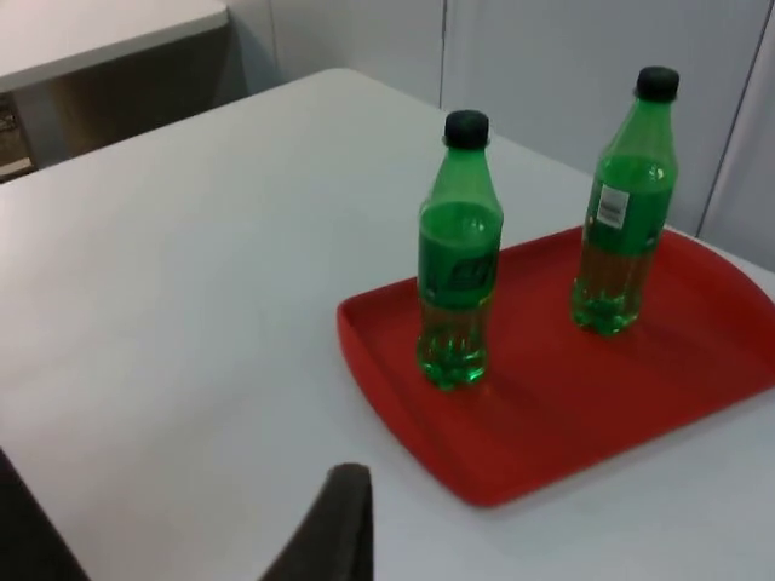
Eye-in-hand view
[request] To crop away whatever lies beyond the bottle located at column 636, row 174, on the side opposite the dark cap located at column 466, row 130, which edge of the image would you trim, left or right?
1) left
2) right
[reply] 2) right
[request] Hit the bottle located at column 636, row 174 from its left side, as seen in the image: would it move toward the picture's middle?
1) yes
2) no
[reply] 2) no
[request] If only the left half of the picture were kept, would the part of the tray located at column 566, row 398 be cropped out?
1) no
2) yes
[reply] 2) yes
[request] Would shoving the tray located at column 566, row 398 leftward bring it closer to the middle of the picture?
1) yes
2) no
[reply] 1) yes
